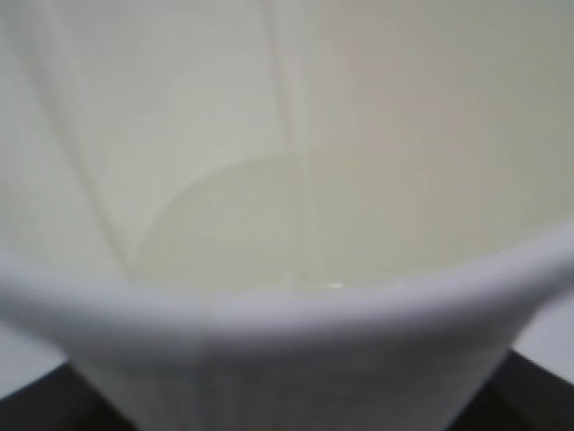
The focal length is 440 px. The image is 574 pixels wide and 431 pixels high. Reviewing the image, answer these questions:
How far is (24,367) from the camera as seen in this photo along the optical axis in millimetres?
256
